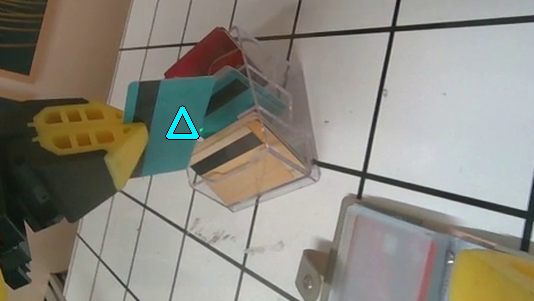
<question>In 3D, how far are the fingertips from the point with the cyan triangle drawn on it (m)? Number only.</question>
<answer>0.199</answer>
